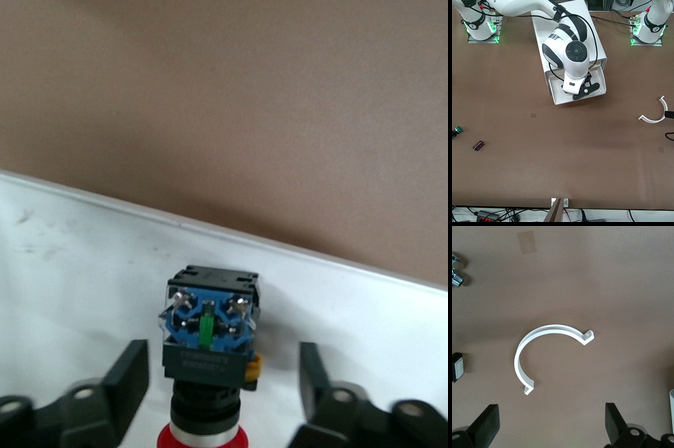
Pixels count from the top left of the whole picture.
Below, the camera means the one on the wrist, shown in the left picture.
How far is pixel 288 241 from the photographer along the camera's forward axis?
29.6cm

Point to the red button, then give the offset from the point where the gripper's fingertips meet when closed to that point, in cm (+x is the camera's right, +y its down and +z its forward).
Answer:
[211,349], offset (-0.6, -0.8, -1.3)

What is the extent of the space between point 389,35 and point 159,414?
0.962 ft

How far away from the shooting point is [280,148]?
0.28 m

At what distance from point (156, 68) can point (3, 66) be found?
0.13 meters

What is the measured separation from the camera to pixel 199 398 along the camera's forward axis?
6.01 inches

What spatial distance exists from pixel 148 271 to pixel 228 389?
2.69 inches

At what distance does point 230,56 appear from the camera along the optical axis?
27.5 centimetres

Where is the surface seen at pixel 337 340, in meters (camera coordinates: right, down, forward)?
(0.056, 0.057, 0.174)

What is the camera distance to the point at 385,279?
0.16 meters

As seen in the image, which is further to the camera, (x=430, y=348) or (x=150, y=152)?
(x=150, y=152)

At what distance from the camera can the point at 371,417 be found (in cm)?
10.5

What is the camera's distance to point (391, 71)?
0.850 ft

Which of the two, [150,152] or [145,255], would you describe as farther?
[150,152]

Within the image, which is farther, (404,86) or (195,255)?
(404,86)

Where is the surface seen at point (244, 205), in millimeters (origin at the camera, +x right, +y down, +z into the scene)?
(17, -16, 296)

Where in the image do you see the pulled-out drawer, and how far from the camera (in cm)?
(60,281), 19.4 cm

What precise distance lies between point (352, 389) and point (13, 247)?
0.572 feet

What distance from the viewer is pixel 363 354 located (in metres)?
0.17
